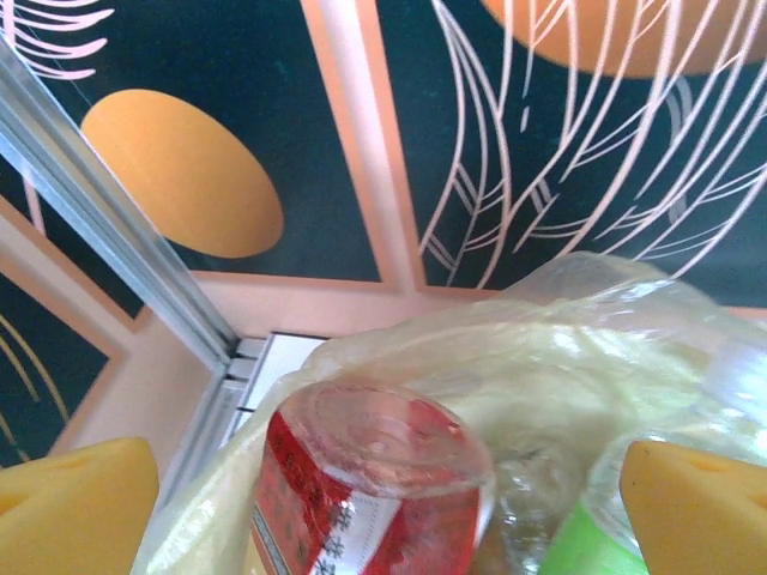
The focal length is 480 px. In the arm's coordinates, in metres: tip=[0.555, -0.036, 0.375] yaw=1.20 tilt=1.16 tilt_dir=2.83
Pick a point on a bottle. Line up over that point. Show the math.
Bottle: pixel (595, 542)
Going straight down, the gripper lands at: (411, 522)
Gap right in the picture ≈ 0.052 m
Gap up in the picture ≈ -0.002 m
Picture right, in the arm's axes = (cos(yaw), sin(yaw)) = (cos(1.20), sin(1.20)) = (0.362, 0.932)
Picture up, in the arm's axes = (-sin(yaw), cos(yaw)) = (-0.932, 0.362)
Move = gap right × picture right + gap up × picture up = 0.052 × (0.362, 0.932) + (-0.002) × (-0.932, 0.362) = (0.021, 0.048) m
Goal = tip + move = (0.555, -0.036) + (0.021, 0.048) = (0.576, 0.012) m
Distance to move = √(0.021² + 0.048²) = 0.052 m
Lined up before moving (within 0.02 m)? 0.052 ≥ 0.02, so no
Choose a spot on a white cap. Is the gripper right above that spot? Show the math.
White cap: pixel (736, 377)
Going straight down, the gripper lands at: (411, 522)
Gap right in the picture ≈ 0.109 m
Gap up in the picture ≈ 0.043 m
Picture right, in the arm's axes = (cos(yaw), sin(yaw)) = (cos(1.20), sin(1.20)) = (0.362, 0.932)
Picture up, in the arm's axes = (-sin(yaw), cos(yaw)) = (-0.932, 0.362)
Move = gap right × picture right + gap up × picture up = 0.109 × (0.362, 0.932) + 0.043 × (-0.932, 0.362) = (-0.001, 0.117) m
Goal = tip + move = (0.555, -0.036) + (-0.001, 0.117) = (0.554, 0.081) m
Distance to move = √((-0.001)² + 0.117²) = 0.117 m
Lined up (within 0.02 m)? 0.117 ≥ 0.02, so no
